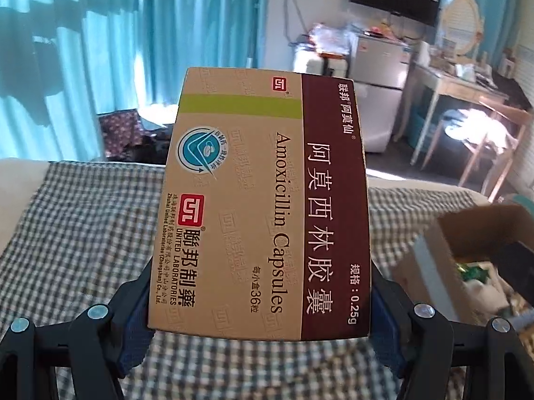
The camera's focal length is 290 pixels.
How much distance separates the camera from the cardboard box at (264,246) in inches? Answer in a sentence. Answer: In camera coordinates, the cardboard box at (264,246) has a depth of 3.6 in.
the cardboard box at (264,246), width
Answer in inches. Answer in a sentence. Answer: To fit around the cardboard box at (264,246), the fingers should spread 2.8 in.
